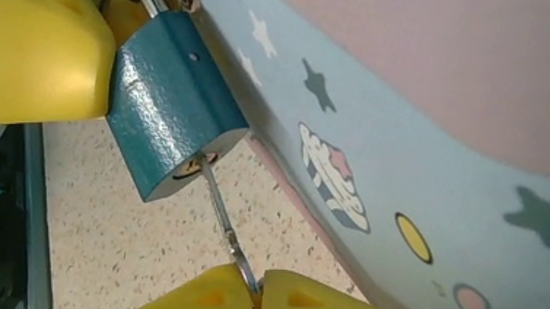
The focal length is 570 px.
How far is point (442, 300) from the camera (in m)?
0.068
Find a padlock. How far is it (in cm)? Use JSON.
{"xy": [172, 117], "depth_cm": 9.3}
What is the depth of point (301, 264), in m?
0.215
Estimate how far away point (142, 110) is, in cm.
9.6
